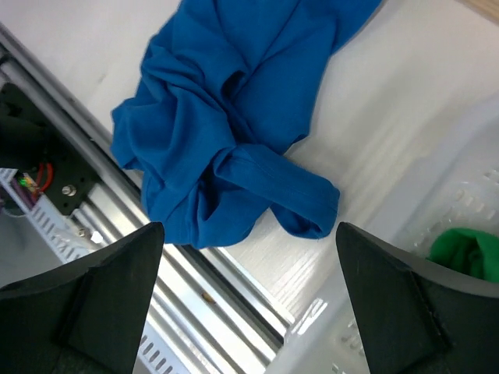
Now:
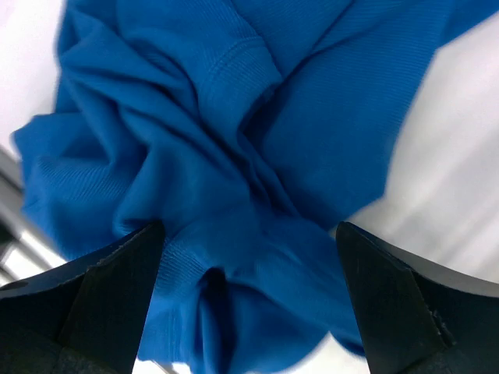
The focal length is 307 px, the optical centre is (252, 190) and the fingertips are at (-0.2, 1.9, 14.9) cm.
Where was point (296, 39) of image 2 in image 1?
[255, 51]
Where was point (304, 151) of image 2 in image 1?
[261, 108]
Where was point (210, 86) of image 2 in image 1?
[209, 72]
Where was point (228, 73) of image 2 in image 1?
[218, 65]
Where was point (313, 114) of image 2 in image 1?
[266, 89]
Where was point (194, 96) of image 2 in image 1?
[203, 78]
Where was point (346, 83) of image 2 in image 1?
[282, 73]
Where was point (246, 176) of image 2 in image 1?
[228, 118]
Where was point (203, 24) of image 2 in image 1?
[210, 46]
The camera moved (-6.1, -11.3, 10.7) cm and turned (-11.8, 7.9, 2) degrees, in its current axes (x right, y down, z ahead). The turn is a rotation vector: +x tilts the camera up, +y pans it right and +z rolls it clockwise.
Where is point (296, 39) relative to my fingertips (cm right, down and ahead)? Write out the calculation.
In image 1: (255, 51)
Lens distortion: small
Corrected for the turn = (255, 51) rotated by (11.8, -7.9, -2) degrees = (203, -36)
Disparity in x = 203 - 296 = -93 px
Pixels from centre = 203 - 252 = -49 px
Depth = (focal length · move right - pixels from centre · move ahead) / disparity = (307 · (-6.1) - (-49) · 10.7) / (-93) = (-1872.7 - (-524.3)) / (-93) = -1348.4 / (-93) = 14.5 cm
Right of the camera = (x - centre x) · depth / focal length = (296 - 252) · 14.5 / 307 = 2.1 cm
Down from the camera = (y - centre y) · depth / focal length = (39 - 190) · 14.5 / 307 = -7.1 cm
Offset = (right, down, depth) - fingertips = (2.1, -7.1, 14.5) - (-0.2, 1.9, 14.9) = (2.3, -9.0, -0.4) cm
Would the fingertips close on that exact spot? no
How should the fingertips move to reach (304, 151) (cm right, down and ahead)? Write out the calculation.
In image 1: (261, 108)
Lens distortion: small
Corrected for the turn = (261, 108) rotated by (11.8, -7.9, -2) degrees = (213, 35)
Disparity in y = 35 - 151 = -116 px
Pixels from centre = 35 - 190 = -155 px
Depth = (focal length · move down - pixels from centre · move ahead) / disparity = (307 · (-11.3) - (-155) · 10.7) / (-116) = (-3469.1 - (-1658.5)) / (-116) = -1810.6 / (-116) = 15.6 cm
Right of the camera = (x - centre x) · depth / focal length = (304 - 252) · 15.6 / 307 = 2.6 cm
Down from the camera = (y - centre y) · depth / focal length = (151 - 190) · 15.6 / 307 = -2.0 cm
Offset = (right, down, depth) - fingertips = (2.6, -2.0, 15.6) - (-0.2, 1.9, 14.9) = (2.8, -3.9, 0.7) cm
Would the fingertips close on that exact spot? no
